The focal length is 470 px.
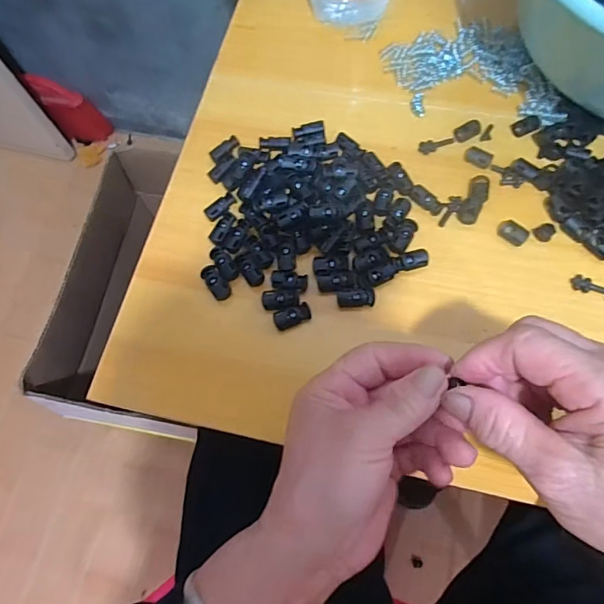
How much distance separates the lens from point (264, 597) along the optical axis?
196mm

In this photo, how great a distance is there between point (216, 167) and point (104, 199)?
1.160 ft

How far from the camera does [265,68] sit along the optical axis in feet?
1.415

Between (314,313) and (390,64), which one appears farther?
(390,64)

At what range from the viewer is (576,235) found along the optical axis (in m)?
0.349

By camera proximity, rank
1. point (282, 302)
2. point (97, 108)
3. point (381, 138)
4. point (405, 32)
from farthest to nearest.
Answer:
point (97, 108) > point (405, 32) > point (381, 138) > point (282, 302)

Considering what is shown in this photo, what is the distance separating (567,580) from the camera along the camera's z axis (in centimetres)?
35.3

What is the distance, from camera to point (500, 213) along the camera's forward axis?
1.188 feet

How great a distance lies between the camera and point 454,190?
370 millimetres

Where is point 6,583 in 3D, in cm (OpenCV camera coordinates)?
(-45.8, 43.6, 72.6)

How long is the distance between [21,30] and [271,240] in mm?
903

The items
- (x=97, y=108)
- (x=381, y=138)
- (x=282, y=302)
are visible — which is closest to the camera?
(x=282, y=302)

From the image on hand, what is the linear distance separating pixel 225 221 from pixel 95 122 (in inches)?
33.78

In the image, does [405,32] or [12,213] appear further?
[12,213]

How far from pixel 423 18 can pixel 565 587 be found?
0.496 meters

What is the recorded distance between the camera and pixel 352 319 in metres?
0.335

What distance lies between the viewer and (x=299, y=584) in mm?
201

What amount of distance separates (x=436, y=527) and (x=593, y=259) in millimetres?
553

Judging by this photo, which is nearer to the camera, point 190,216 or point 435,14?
point 190,216

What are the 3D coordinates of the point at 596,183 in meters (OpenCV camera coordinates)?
(0.219, -0.088, 0.349)

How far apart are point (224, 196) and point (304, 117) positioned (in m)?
0.103

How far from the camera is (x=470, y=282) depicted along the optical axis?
340mm

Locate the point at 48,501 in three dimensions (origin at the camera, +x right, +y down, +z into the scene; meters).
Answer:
(-0.417, 0.328, 0.772)
